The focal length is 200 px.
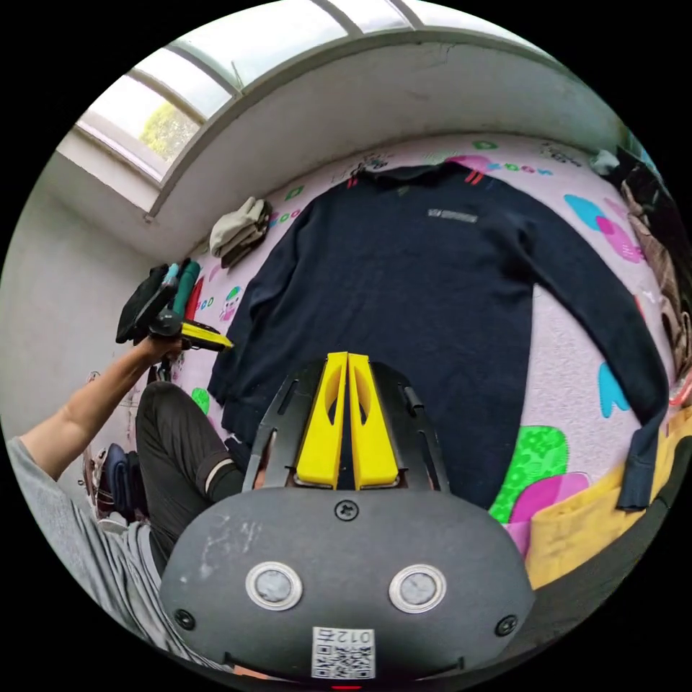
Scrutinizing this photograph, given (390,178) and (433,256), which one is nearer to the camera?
(433,256)

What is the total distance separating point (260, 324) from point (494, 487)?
54.1cm

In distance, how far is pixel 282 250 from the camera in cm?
49.0

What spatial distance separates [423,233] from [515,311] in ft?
0.76

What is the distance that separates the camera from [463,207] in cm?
33.1

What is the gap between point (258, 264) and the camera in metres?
0.59

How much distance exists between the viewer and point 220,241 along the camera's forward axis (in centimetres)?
58.6

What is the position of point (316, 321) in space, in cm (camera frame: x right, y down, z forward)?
(-6.2, -6.3, 39.4)

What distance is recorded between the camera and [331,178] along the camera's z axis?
61.2cm

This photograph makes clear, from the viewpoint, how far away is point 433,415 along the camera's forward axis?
0.26 m

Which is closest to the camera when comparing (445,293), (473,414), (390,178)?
(473,414)

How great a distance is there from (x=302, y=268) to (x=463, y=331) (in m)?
0.37

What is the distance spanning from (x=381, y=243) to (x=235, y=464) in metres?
0.55

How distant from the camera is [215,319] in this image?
61.2cm

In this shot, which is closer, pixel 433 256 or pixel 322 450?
pixel 322 450

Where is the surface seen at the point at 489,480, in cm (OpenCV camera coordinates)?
(18.7, 16.6, 19.5)

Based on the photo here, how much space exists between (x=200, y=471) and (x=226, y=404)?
0.591ft

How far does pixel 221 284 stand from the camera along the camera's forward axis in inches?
26.90

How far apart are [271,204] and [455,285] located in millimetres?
908

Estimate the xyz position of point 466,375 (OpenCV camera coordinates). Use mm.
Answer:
(165, 32, 253)

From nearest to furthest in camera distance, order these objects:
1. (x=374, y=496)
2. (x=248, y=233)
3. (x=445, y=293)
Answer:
(x=374, y=496), (x=445, y=293), (x=248, y=233)

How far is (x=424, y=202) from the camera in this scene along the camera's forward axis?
377 millimetres

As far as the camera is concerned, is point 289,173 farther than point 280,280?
Yes
